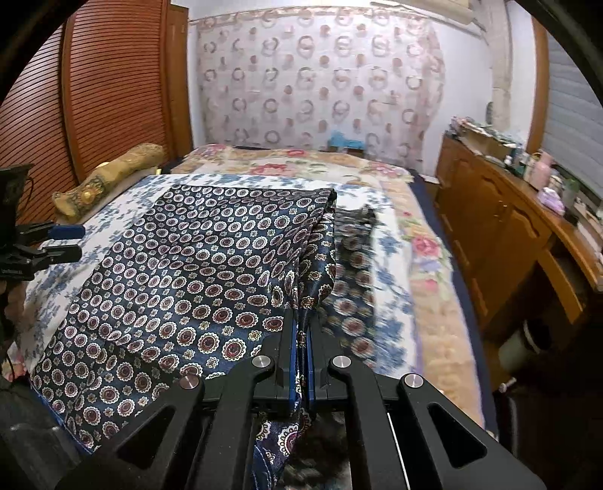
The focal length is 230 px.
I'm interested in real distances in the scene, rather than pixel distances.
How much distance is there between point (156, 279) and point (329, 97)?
2119mm

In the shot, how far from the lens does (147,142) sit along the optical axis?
1.010 meters

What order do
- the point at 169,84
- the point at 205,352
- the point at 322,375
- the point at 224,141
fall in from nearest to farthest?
the point at 322,375
the point at 205,352
the point at 169,84
the point at 224,141

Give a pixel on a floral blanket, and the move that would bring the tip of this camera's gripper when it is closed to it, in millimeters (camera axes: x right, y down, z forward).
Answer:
(309, 162), offset (66, -614, 1180)

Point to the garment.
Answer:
[181,271]

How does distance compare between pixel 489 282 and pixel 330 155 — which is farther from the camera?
pixel 330 155

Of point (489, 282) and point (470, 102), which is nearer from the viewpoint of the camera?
point (489, 282)

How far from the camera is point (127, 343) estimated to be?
0.439 feet

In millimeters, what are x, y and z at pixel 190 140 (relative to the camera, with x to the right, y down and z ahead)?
(-1007, -1120, 1826)

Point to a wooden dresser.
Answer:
(501,226)

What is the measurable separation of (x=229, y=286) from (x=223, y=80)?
7.823 ft

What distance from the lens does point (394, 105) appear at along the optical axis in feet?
5.213

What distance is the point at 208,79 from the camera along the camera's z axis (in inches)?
65.68

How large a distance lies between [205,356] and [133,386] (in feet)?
0.190

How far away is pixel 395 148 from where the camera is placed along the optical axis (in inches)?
72.28

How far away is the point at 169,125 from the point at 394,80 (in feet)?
5.874

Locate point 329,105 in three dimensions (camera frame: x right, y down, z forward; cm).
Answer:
(27.2, -136.5, 173.4)

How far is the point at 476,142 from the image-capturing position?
1.145m

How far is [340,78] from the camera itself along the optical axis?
5.081 ft

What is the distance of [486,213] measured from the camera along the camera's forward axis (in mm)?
1066

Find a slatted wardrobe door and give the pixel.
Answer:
(94, 94)
